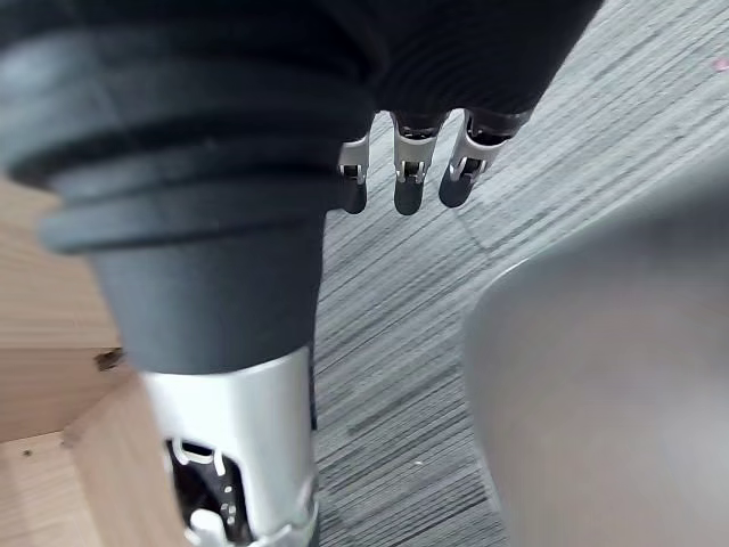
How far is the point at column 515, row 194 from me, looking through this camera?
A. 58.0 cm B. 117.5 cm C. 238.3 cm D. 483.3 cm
A
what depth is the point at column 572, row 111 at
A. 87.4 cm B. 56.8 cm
B
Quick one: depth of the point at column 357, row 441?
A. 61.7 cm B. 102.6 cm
A
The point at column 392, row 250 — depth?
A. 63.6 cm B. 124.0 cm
A
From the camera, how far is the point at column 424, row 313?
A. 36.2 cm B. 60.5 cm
B
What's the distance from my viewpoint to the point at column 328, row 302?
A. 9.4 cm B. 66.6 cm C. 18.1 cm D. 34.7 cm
B
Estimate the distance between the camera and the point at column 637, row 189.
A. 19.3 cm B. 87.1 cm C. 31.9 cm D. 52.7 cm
D
